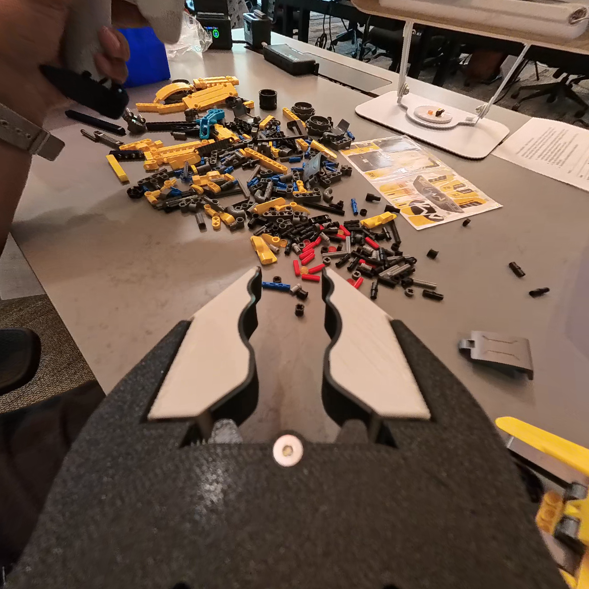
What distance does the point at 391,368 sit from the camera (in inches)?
2.96

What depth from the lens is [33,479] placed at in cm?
20.1

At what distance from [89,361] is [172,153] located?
0.261m

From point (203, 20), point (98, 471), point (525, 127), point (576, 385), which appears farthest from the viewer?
point (203, 20)

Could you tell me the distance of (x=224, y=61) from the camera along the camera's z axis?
0.549m

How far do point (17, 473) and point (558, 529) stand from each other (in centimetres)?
35.3

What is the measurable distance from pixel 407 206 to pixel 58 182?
393 mm

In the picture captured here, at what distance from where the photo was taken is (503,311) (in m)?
0.210

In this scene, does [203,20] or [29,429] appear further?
[203,20]

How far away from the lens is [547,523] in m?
0.115

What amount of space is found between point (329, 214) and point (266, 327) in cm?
15.2

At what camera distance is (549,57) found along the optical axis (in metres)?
1.142

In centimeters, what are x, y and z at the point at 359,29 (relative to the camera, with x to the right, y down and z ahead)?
(86.4, -351.5, 329.5)

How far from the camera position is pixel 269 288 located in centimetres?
21.0

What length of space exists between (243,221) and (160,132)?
0.750 feet

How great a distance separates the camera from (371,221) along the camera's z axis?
10.07 inches

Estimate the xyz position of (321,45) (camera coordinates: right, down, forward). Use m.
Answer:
(0.201, -1.859, 1.853)

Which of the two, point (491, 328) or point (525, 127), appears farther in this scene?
point (525, 127)

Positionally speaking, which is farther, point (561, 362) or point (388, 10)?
point (388, 10)

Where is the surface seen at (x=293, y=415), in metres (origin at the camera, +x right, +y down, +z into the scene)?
(0.000, 0.077, 0.156)

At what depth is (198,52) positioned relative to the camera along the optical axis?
1.859ft

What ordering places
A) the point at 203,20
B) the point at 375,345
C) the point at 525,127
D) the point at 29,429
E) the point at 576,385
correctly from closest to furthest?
the point at 375,345 < the point at 576,385 < the point at 29,429 < the point at 525,127 < the point at 203,20

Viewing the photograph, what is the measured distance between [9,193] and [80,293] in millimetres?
111
